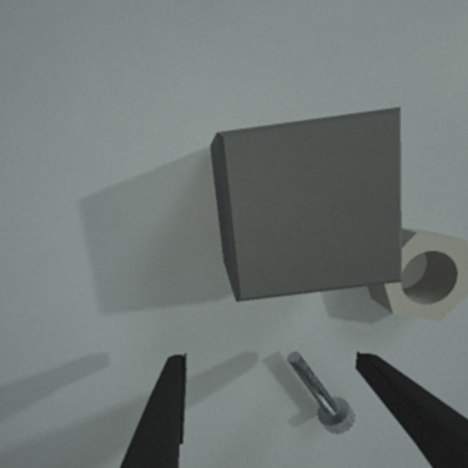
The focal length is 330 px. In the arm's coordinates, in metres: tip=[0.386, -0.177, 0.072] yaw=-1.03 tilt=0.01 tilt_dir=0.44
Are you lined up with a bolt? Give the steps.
Bolt: at (332, 411)
Going straight down, the gripper lands at: (255, 321)
Error right in the picture: about 0.026 m
Error up in the picture: about -0.029 m
Picture right, in the arm's axes = (cos(yaw), sin(yaw)) = (cos(-1.03), sin(-1.03)) = (0.515, -0.857)
Picture up, in the arm's axes = (-sin(yaw), cos(yaw)) = (0.857, 0.515)
Move = error right * picture right + error up * picture up = 0.026 * (0.515, -0.857) + (-0.029) * (0.857, 0.515) = (-0.011, -0.037) m
New position = tip + move = (0.386, -0.177) + (-0.011, -0.037) = (0.375, -0.214) m
Length of the move = sqrt((-0.011)^2 + (-0.037)^2) = 0.039 m
Lined up (within 0.02 m)? 0.039 >= 0.02, so no
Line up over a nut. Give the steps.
Nut: at (437, 277)
Going straight down, the gripper lands at: (255, 321)
Error right in the picture: about 0.057 m
Error up in the picture: about 0.017 m
Picture right, in the arm's axes = (cos(yaw), sin(yaw)) = (cos(-1.03), sin(-1.03)) = (0.515, -0.857)
Picture up, in the arm's axes = (-sin(yaw), cos(yaw)) = (0.857, 0.515)
Move = error right * picture right + error up * picture up = 0.057 * (0.515, -0.857) + 0.017 * (0.857, 0.515) = (0.044, -0.040) m
New position = tip + move = (0.386, -0.177) + (0.044, -0.040) = (0.430, -0.217) m
Length of the move = sqrt(0.044^2 + (-0.040)^2) = 0.059 m
Lined up to begin with (within 0.02 m)? 0.059 >= 0.02, so no
